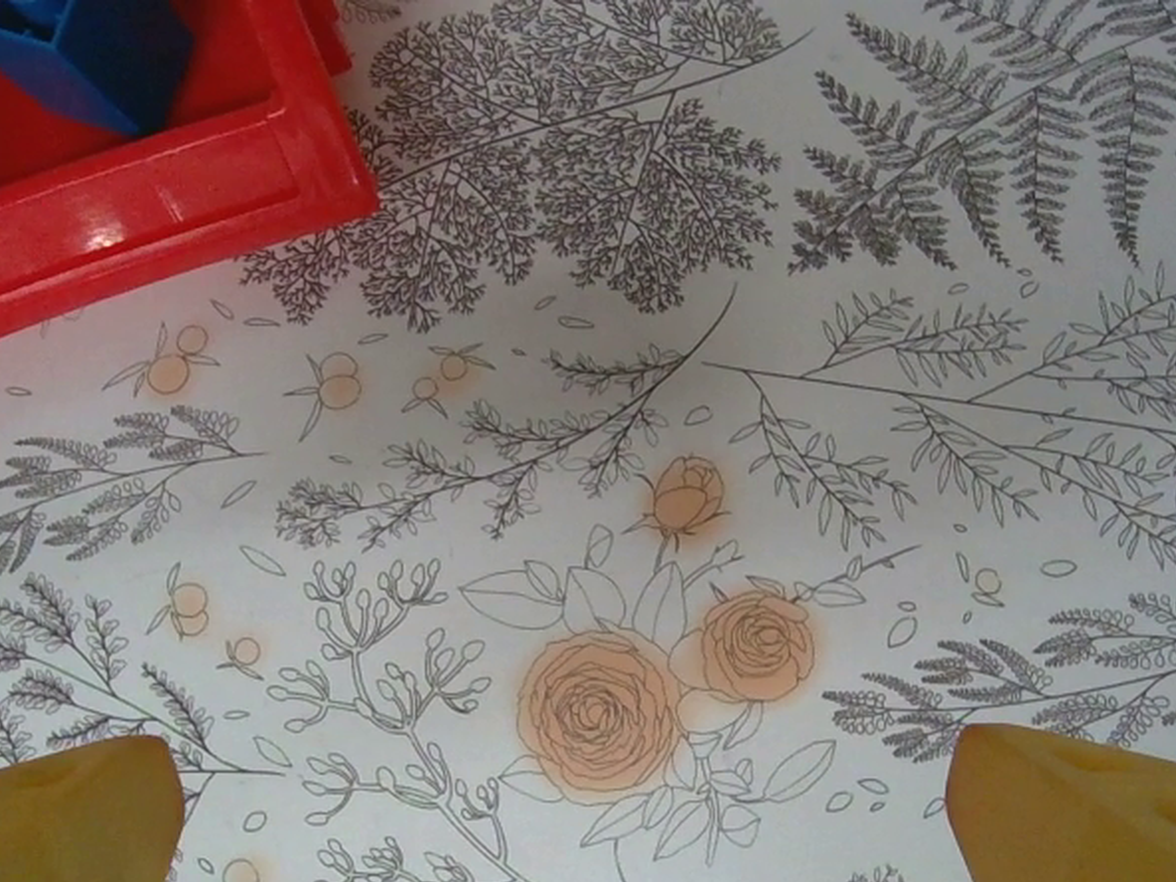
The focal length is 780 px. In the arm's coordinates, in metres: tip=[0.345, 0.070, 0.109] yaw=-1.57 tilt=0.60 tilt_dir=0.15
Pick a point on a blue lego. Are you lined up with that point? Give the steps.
Blue lego: pixel (102, 60)
Going straight down, the gripper lands at: (603, 684)
Offset right in the picture ≈ -0.112 m
Offset up in the picture ≈ 0.149 m
Picture right, in the arm's axes = (cos(yaw), sin(yaw)) = (cos(-1.57), sin(-1.57)) = (0.001, -1.000)
Picture up, in the arm's axes = (-sin(yaw), cos(yaw)) = (1.000, 0.001)
Move = offset right × picture right + offset up × picture up = -0.112 × (0.001, -1.000) + 0.149 × (1.000, 0.001) = (0.149, 0.112) m
Target = tip + move = (0.345, 0.070) + (0.149, 0.112) = (0.494, 0.182) m
Distance to move = √(0.149² + 0.112²) = 0.186 m
Lined up (within 0.02 m)? 0.186 ≥ 0.02, so no
